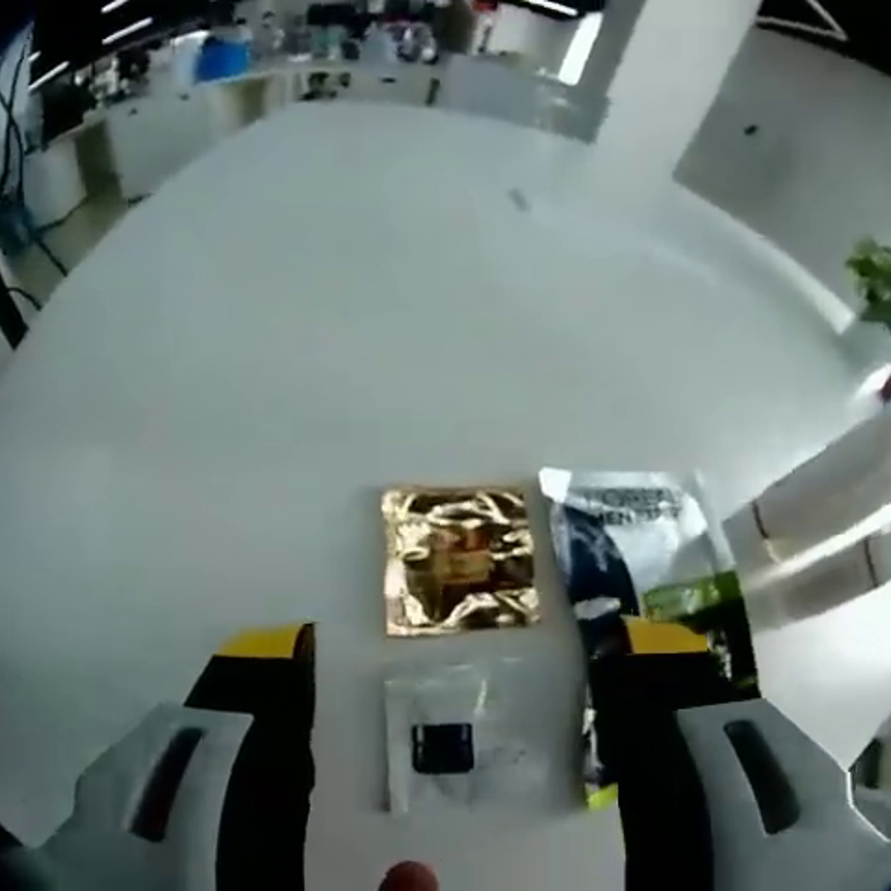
The real width of the gold sachet is roughly 2.4 inches.
The camera is separated from the gold sachet by 6.3 inches.
